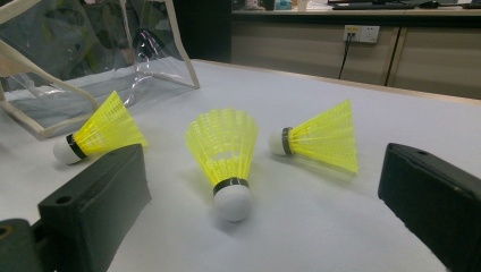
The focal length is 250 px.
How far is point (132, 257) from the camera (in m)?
0.151
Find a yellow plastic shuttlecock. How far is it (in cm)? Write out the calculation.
Location: (221, 135)
Endpoints: (215, 206), (224, 109)
Apparent size = sqrt((224 - 215)**2 + (206 - 109)**2) = 97 px
Physical size ~ 7.5 cm
Depth = focal length * physical size / apparent size = 250 * 7.5 / 97 = 19.3 cm
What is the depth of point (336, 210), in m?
0.180
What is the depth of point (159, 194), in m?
0.201
